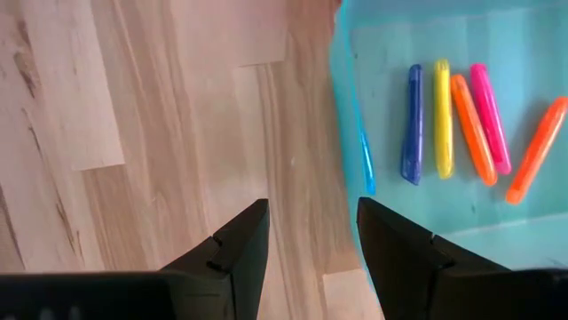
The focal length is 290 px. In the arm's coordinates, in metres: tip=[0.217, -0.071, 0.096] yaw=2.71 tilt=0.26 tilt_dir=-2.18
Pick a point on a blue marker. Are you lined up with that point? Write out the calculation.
Blue marker: at (411, 160)
Going straight down, the gripper lands at: (297, 168)
Offset right in the image: about 0.085 m
Offset up in the image: about 0.007 m
Image right, in the arm's axes = (cos(yaw), sin(yaw)) = (cos(2.71), sin(2.71)) = (-0.908, 0.418)
Image up, in the arm's axes = (-sin(yaw), cos(yaw)) = (-0.418, -0.908)
Move = offset right * image right + offset up * image up = 0.085 * (-0.908, 0.418) + 0.007 * (-0.418, -0.908) = (-0.080, 0.029) m
New position = tip + move = (0.217, -0.071) + (-0.080, 0.029) = (0.137, -0.042) m
Distance to move = sqrt((-0.080)^2 + 0.029^2) = 0.085 m
Lined up (within 0.02 m)? 0.085 >= 0.02, so no
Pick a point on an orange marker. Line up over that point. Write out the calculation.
Orange marker: at (472, 128)
Going straight down, the gripper lands at: (297, 168)
Offset right in the image: about 0.130 m
Offset up in the image: about 0.031 m
Image right, in the arm's axes = (cos(yaw), sin(yaw)) = (cos(2.71), sin(2.71)) = (-0.908, 0.418)
Image up, in the arm's axes = (-sin(yaw), cos(yaw)) = (-0.418, -0.908)
Move = offset right * image right + offset up * image up = 0.130 * (-0.908, 0.418) + 0.031 * (-0.418, -0.908) = (-0.131, 0.026) m
New position = tip + move = (0.217, -0.071) + (-0.131, 0.026) = (0.086, -0.045) m
Distance to move = sqrt((-0.131)^2 + 0.026^2) = 0.134 m
Lined up to begin with (within 0.02 m)? 0.134 >= 0.02, so no
